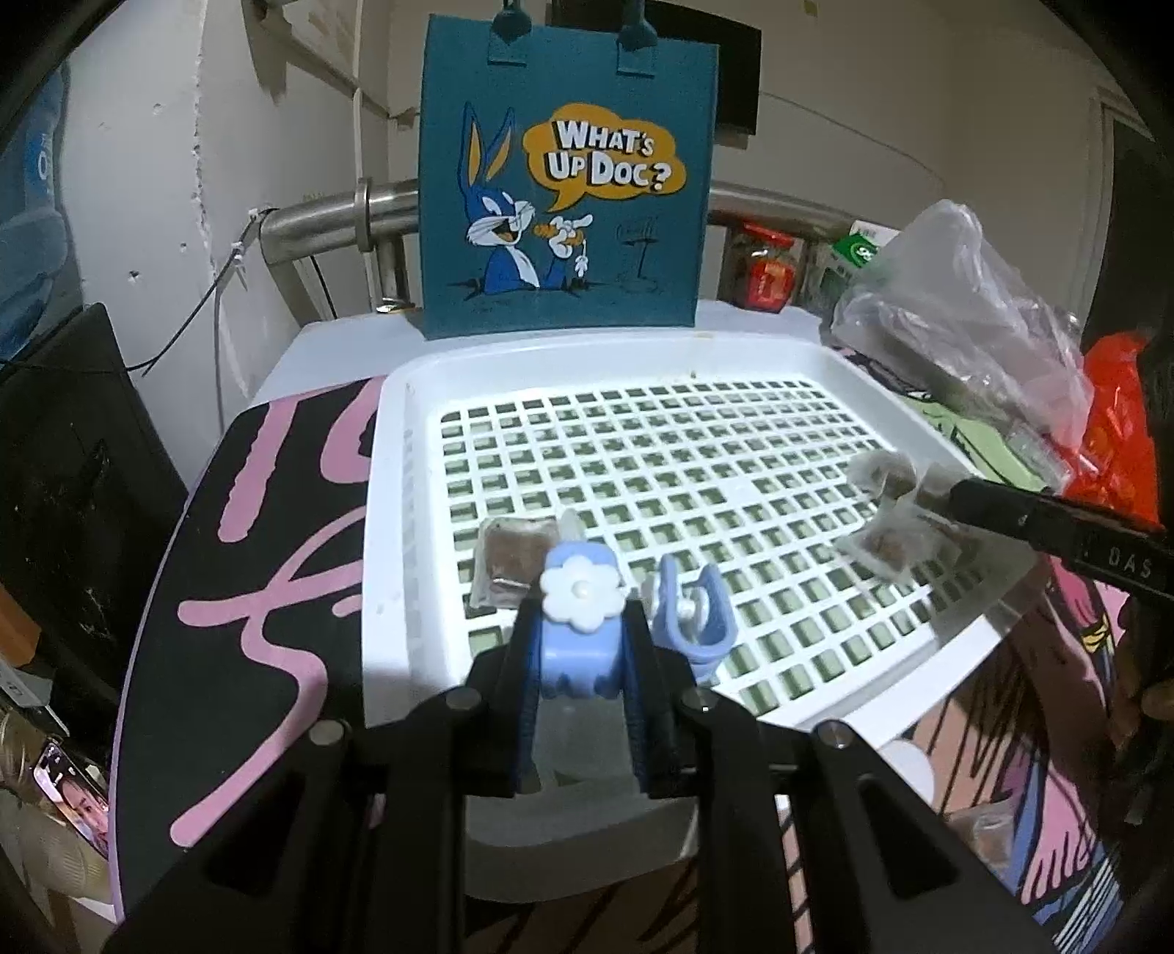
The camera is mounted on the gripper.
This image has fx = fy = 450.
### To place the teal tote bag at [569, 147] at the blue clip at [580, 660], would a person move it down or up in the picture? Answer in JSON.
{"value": "down"}

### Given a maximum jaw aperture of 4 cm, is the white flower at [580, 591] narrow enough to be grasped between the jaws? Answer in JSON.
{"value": true}

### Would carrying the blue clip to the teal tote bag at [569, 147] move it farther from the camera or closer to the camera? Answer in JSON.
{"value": "farther"}

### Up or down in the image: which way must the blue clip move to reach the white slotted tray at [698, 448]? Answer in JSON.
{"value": "up"}

